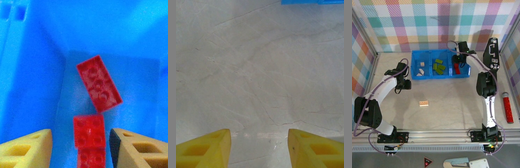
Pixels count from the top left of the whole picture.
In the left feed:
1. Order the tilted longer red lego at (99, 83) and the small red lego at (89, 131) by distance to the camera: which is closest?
small red lego
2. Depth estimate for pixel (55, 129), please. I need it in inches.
7.0
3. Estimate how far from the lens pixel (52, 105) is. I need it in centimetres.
15.9
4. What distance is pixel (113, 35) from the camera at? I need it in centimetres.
14.5
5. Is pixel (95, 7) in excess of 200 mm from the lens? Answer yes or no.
no
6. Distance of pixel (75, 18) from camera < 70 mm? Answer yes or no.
no
